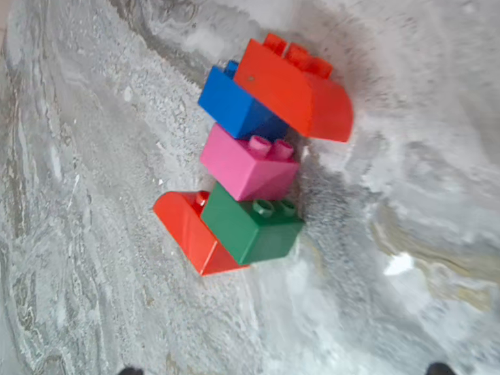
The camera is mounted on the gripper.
<question>How much is the distance from the dark green brick near (257, 227) to the pink brick near (253, 165) (inches)? No need to be exact.</question>
<answer>about 1 in</answer>
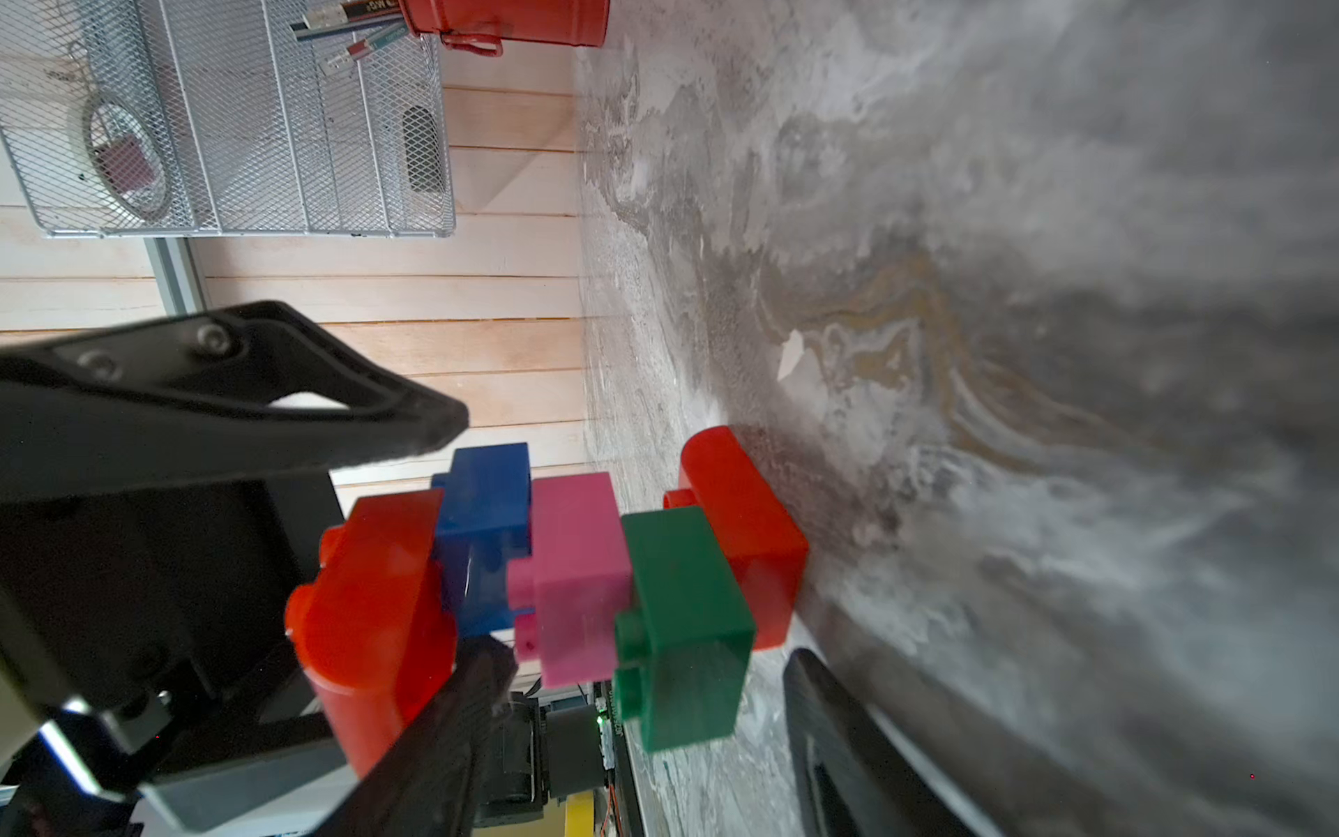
<question>How much is the distance from the blue brick near (481, 536) to the pink brick near (574, 577) (inches)? No need to be exact.</question>
<answer>about 1 in</answer>
